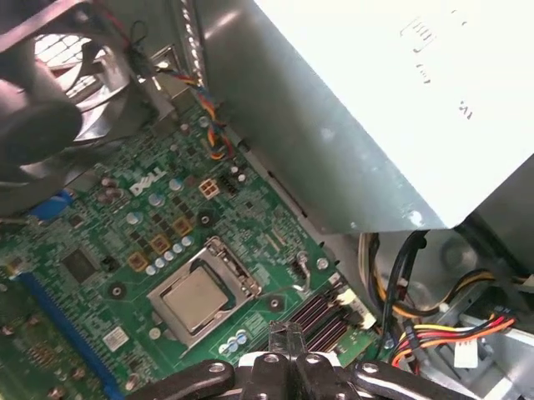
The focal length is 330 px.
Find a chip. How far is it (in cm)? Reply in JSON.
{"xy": [78, 264], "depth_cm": 21.9}
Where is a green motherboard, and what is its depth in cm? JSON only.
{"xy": [132, 264], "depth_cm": 21.7}
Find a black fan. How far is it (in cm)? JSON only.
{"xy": [56, 133], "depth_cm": 13.7}
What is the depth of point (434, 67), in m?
0.103
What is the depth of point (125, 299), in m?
0.221
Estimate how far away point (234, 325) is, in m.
0.226
